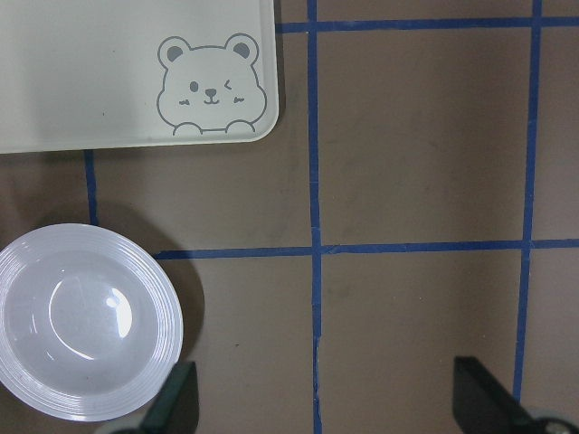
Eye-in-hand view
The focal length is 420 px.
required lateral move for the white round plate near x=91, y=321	left
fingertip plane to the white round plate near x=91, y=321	30.6 cm
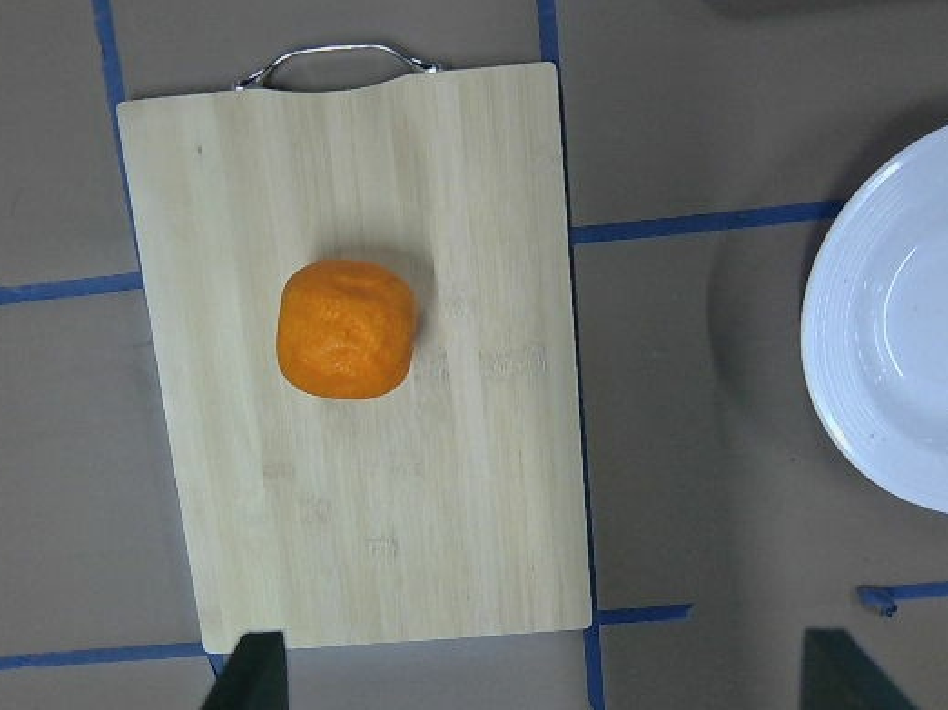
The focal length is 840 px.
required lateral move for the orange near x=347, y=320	left
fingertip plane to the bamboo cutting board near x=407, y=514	33.2 cm
